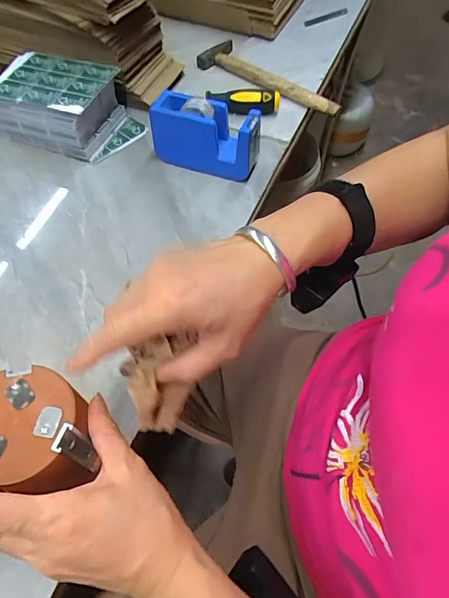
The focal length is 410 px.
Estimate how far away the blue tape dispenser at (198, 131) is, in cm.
51.0
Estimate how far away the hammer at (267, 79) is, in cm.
62.4
